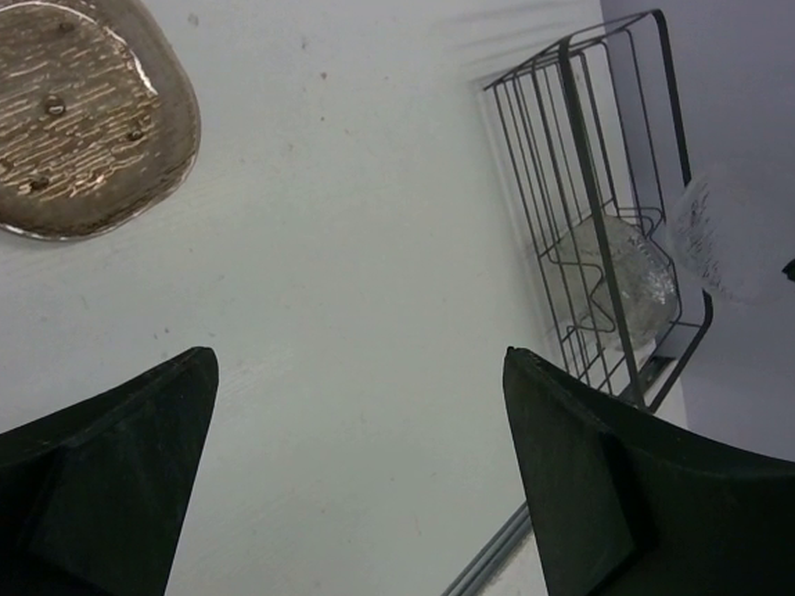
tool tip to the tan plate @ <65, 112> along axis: 0.184m.
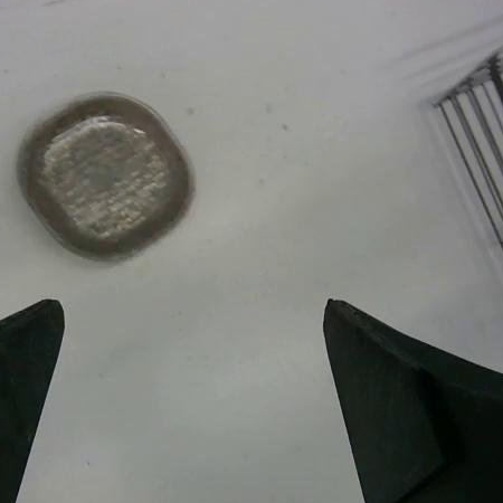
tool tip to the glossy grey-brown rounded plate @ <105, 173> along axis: 0.241m.
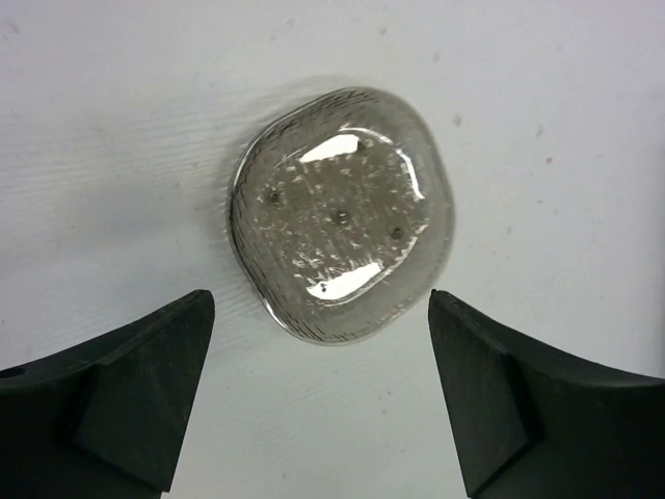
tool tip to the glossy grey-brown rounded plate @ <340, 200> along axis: 0.096m.
